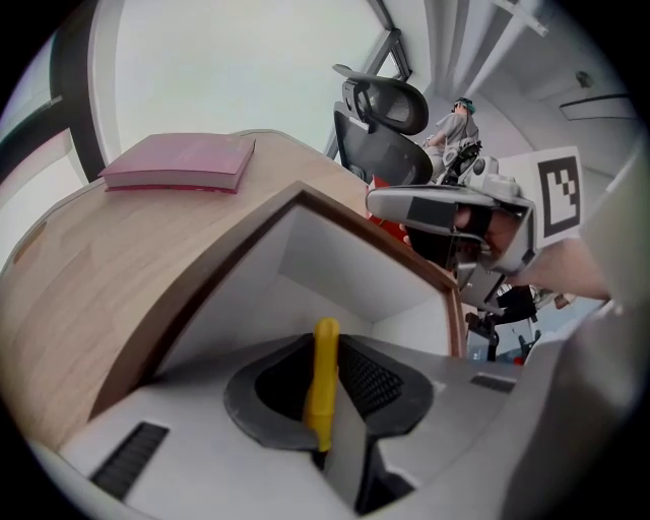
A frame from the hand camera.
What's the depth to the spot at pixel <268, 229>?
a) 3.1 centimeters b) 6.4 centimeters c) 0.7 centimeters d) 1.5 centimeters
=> b
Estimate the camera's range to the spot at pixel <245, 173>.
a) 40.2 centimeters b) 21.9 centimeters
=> b
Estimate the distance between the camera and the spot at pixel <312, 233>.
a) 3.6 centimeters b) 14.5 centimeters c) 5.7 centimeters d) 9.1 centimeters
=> d
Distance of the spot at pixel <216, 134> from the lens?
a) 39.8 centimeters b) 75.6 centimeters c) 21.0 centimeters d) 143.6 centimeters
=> c
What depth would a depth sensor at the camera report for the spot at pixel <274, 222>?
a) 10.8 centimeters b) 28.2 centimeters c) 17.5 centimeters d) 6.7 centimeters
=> d
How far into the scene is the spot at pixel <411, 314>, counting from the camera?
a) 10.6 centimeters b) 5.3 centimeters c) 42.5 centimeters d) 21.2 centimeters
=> a
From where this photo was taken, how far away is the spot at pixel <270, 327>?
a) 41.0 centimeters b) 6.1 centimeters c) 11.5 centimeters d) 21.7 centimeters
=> c
